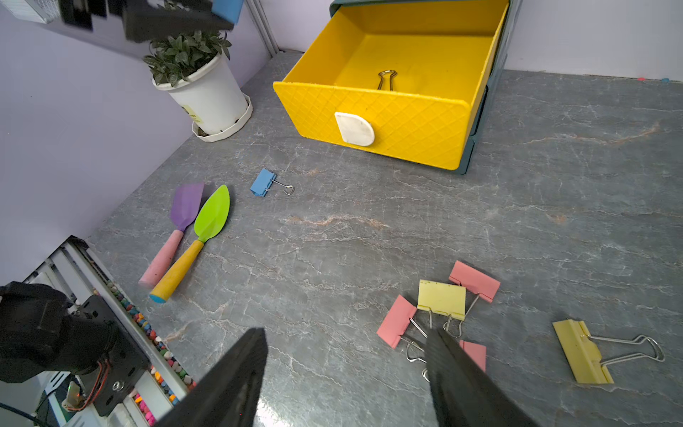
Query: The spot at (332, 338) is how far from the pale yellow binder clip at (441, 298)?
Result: I get 14.2 cm.
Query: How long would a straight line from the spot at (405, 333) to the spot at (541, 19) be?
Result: Roughly 53.3 cm in a straight line.
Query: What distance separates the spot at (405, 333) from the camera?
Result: Roughly 28.6 cm.
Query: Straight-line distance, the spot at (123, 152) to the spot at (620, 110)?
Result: My estimate is 94.8 cm.
